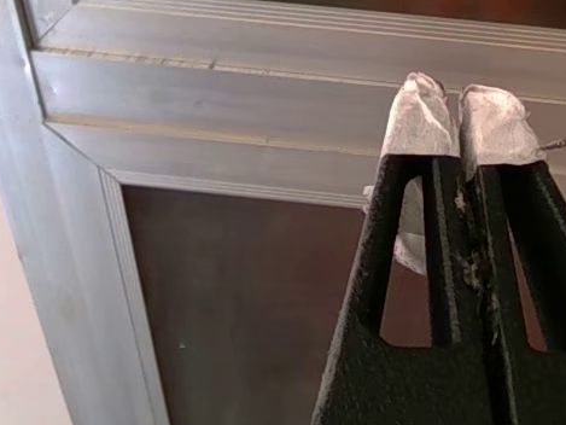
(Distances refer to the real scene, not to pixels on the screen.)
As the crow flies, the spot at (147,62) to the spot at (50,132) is seven centimetres.
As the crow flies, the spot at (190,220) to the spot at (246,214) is three centimetres.
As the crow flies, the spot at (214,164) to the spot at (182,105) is three centimetres.
